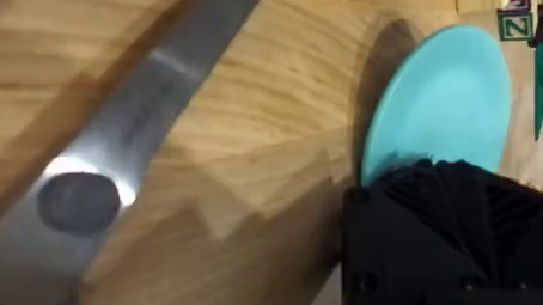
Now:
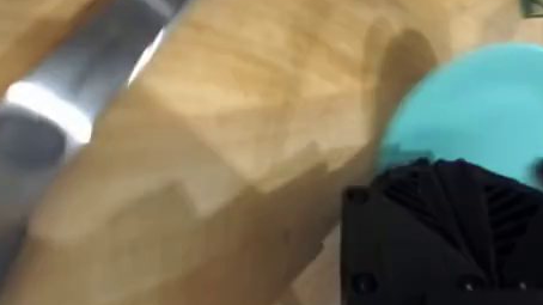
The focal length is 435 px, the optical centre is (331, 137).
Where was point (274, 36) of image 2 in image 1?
[299, 69]
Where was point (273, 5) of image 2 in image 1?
[298, 38]
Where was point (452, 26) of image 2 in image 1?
hidden
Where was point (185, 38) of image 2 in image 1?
[222, 76]
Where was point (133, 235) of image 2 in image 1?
[168, 287]
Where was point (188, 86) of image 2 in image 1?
[222, 126]
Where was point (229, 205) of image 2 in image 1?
[256, 246]
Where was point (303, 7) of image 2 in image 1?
[323, 39]
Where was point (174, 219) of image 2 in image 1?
[206, 266]
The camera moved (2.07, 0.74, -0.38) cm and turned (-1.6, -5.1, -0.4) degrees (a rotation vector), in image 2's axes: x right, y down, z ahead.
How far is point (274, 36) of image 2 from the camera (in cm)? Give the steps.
Same point in image 1: (299, 69)
Lens distortion: small
Without the rotation = (299, 69) rotated by (1.6, 5.1, 0.4) degrees = (338, 57)
Disparity in x = 338 − 274 = 64 px
Pixels from centre = 338 − 331 = 7 px
Depth = (focal length × move right − pixels from centre × move ahead) ÷ disparity = (435 × 2.07 − 7 × (-0.38)) ÷ 64 = (900.45 − (-2.66)) ÷ 64 = 903.11 ÷ 64 = 14.1 cm
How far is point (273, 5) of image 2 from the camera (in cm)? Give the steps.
Same point in image 1: (298, 38)
Lens distortion: small
Without the rotation = (298, 38) rotated by (1.6, 5.1, 0.4) degrees = (337, 25)
Disparity in x = 337 − 273 = 64 px
Pixels from centre = 337 − 331 = 6 px
Depth = (focal length × move right − pixels from centre × move ahead) ÷ disparity = (435 × 2.07 − 6 × (-0.38)) ÷ 64 = (900.45 − (-2.28)) ÷ 64 = 902.73 ÷ 64 = 14.1 cm
